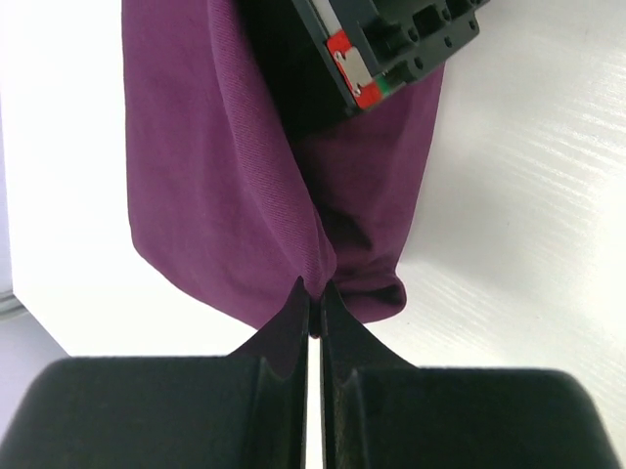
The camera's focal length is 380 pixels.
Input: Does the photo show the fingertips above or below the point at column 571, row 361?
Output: Above
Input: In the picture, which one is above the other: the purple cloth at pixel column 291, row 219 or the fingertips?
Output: The purple cloth at pixel column 291, row 219
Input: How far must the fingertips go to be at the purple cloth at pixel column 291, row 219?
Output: About 33 mm
